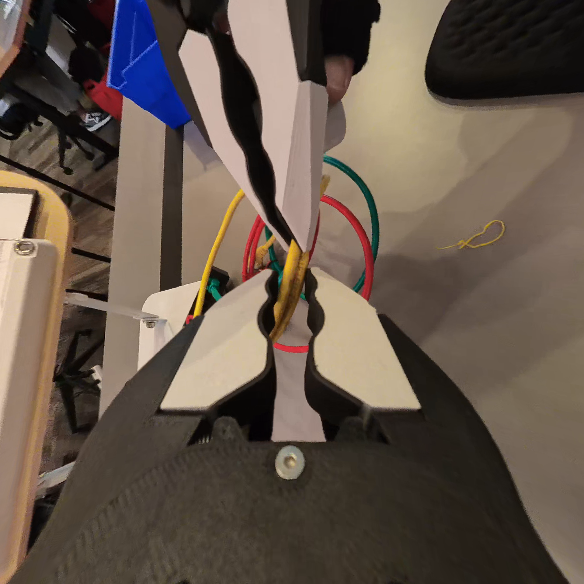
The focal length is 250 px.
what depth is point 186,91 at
117 mm.
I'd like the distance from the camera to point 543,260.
185 mm.
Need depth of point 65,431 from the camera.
1681 mm.
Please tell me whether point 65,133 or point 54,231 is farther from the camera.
Point 65,133.
